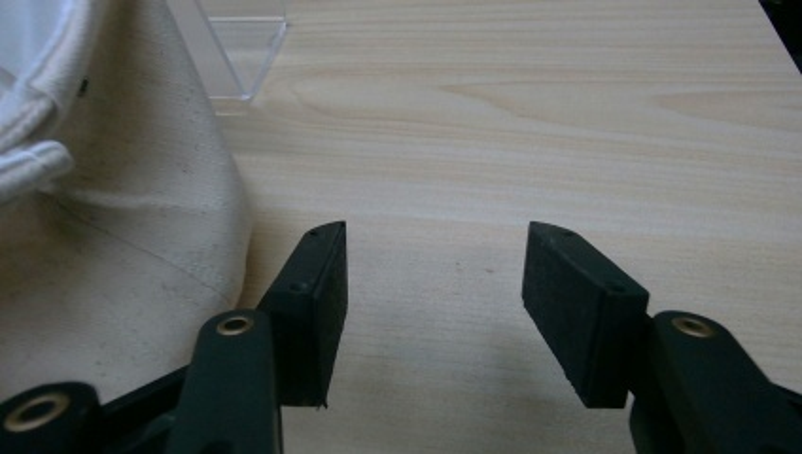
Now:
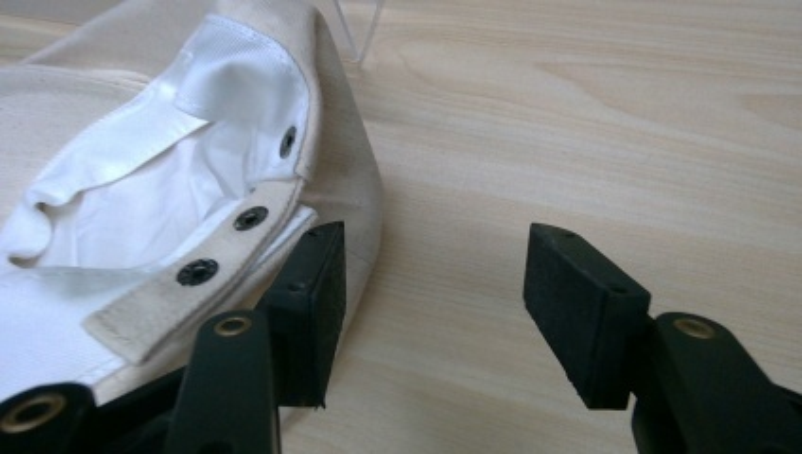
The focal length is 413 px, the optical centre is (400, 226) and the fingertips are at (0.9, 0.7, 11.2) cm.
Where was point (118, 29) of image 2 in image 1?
out of view
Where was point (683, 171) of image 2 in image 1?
[615, 169]
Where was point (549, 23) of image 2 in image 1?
[449, 53]
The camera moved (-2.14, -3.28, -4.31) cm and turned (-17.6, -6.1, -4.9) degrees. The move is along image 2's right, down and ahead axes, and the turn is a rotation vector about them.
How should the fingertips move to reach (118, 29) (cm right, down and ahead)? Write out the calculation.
Same point in image 1: out of view, so can't triangulate
Depth ≈ 18.8 cm
Right of the camera ≈ -13.0 cm
Down from the camera ≈ -9.1 cm
From the fingertips = (right, down, depth) - fingertips = (-13.0, -9.1, 18.8) - (0.9, 0.7, 11.2) = (-13.9, -9.8, 7.6) cm
Between the fingers? no
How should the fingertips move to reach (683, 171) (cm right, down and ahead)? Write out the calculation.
Same point in image 1: (615, 169)
Lens distortion: small
Corrected for the turn = (615, 169) rotated by (17.6, 6.1, 4.9) degrees = (709, 45)
Parallax in y = 45 - 171 = -126 px
Pixels from centre = 45 - 226 = -181 px
Depth = (focal length · move down - pixels from centre · move ahead) / parallax = (413 · (-3.28) - (-181) · (-4.31)) / (-126) = (-1354.64 - 780.11) / (-126) = -2134.75 / (-126) = 16.9 cm
Right of the camera = (x - centre x) · depth / focal length = (683 - 400) · 16.9 / 413 = 11.6 cm
Down from the camera = (y - centre y) · depth / focal length = (171 - 226) · 16.9 / 413 = -2.3 cm
From the fingertips = (right, down, depth) - fingertips = (11.6, -2.3, 16.9) - (0.9, 0.7, 11.2) = (10.7, -3.0, 5.7) cm
Between the fingers? no
